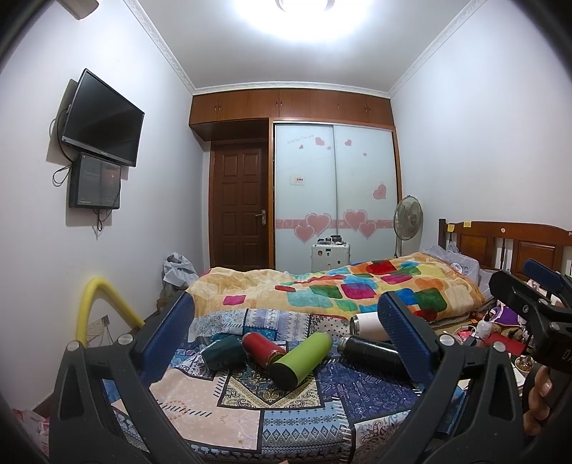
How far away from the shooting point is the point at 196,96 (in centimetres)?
226.6

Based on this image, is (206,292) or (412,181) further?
(412,181)

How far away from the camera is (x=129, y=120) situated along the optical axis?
107.7cm

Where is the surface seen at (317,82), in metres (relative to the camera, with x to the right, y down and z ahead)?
(0.374, -1.794, 2.217)

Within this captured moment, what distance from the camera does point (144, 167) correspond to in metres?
1.480

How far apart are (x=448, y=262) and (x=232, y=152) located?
2.898m

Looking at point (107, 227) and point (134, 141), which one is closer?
point (107, 227)

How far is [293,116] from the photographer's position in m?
2.303

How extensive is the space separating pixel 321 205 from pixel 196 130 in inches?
73.64

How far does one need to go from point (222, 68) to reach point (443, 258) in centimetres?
271.9

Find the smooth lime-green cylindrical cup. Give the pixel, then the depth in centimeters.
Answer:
[302,358], 37.2 centimeters

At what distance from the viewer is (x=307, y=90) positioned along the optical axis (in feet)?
7.490

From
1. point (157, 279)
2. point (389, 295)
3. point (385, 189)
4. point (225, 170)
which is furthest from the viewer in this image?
point (225, 170)

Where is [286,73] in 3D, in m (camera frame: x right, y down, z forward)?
(0.005, -1.783, 2.050)

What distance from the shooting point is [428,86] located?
1.454m

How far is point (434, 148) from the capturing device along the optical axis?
1.617 metres

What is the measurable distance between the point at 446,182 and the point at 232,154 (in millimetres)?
2695

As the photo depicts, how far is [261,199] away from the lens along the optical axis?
2.975 metres

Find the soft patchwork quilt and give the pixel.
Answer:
[250, 421]
